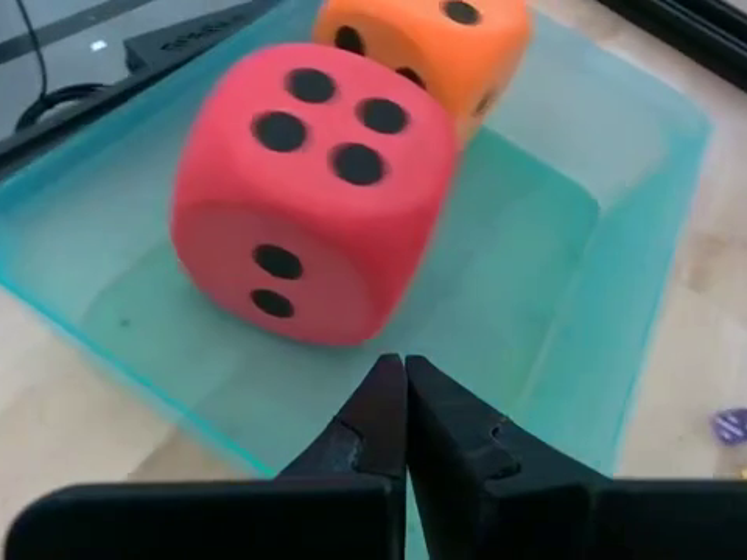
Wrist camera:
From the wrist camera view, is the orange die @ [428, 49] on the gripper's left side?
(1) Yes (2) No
(2)
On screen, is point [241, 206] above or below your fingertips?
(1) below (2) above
(2)
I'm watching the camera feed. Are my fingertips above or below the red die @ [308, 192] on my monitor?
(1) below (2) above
(1)
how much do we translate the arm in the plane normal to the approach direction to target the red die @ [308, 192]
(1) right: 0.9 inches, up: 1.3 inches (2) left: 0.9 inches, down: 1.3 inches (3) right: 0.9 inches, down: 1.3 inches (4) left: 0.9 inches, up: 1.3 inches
(4)
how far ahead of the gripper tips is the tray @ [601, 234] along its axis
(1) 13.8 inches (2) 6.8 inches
(2)
